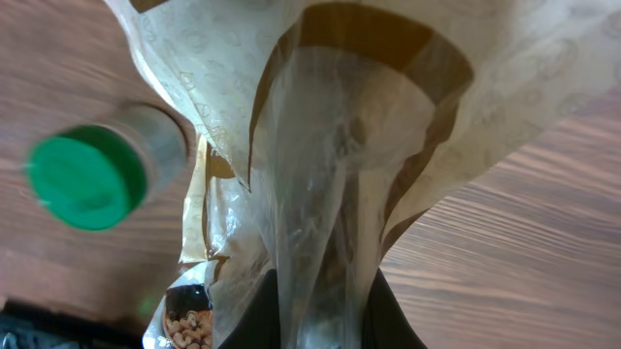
Does point column 444, row 318 or point column 572, row 183 sit farther from the camera? Tell me briefly. Point column 444, row 318 is further away.
I'd like the distance from the camera to point column 523, row 316. Tell me briefly. The camera is 29.8 cm from point column 523, row 316.
what depth is point column 494, row 170 at
Tell me briefly. It's roughly 24.3 cm from the lens.
need distance point column 444, row 318 to point column 572, row 183
Tell me briefly. Estimated: 16.9 cm.
